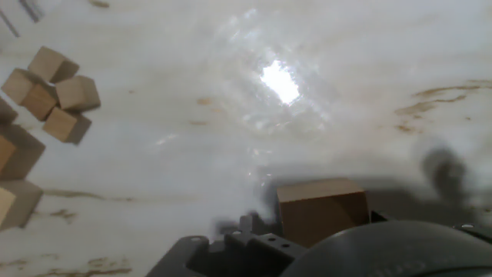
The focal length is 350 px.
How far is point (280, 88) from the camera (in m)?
0.252
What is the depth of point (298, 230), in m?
0.192
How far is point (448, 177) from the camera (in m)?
0.244
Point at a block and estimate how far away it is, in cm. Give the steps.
Location: (324, 204)
Endpoints: (281, 219), (367, 204)
Size in pixels = √((367 − 281)² + (219 − 204)²) = 87 px
True size ≈ 4.7 cm
Depth = focal length × true size ÷ size in pixels = 350 × 4.7 ÷ 87 = 18.9 cm
